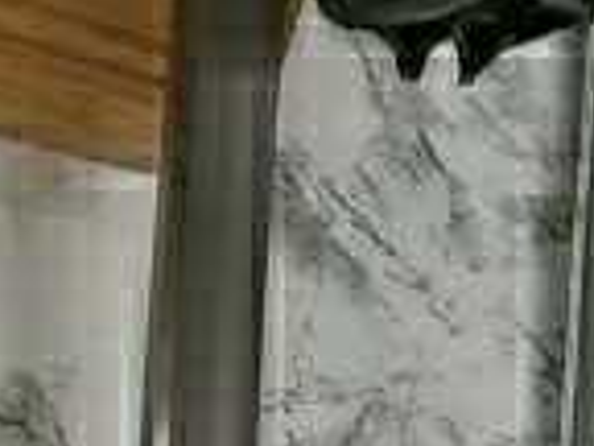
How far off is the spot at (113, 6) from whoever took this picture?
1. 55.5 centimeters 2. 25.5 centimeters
2
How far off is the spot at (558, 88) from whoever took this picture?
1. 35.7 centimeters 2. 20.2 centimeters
1
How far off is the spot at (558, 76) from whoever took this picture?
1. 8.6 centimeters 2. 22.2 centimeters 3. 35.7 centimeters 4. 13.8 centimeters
3
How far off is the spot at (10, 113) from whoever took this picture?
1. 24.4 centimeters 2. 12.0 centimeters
1
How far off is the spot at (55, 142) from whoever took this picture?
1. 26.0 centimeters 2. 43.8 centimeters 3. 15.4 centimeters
1
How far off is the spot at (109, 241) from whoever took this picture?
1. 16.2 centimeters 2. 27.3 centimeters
2
